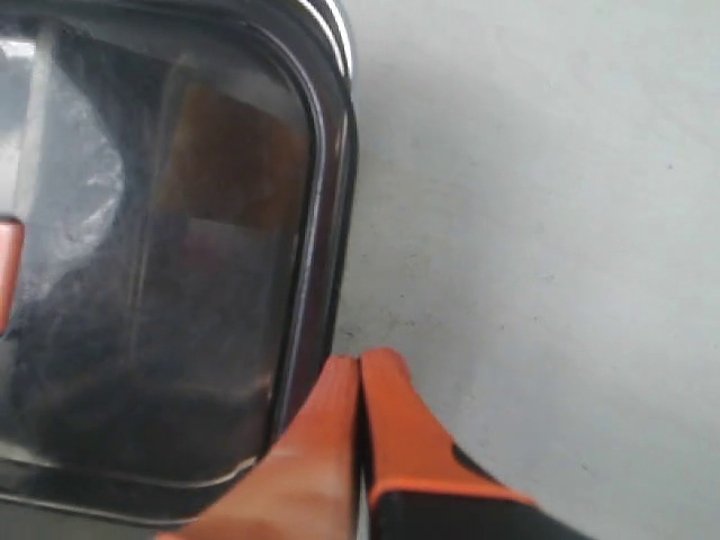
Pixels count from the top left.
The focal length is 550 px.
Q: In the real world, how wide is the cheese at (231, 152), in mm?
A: Roughly 46 mm.
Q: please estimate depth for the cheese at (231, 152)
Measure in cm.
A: Approximately 19.0 cm.
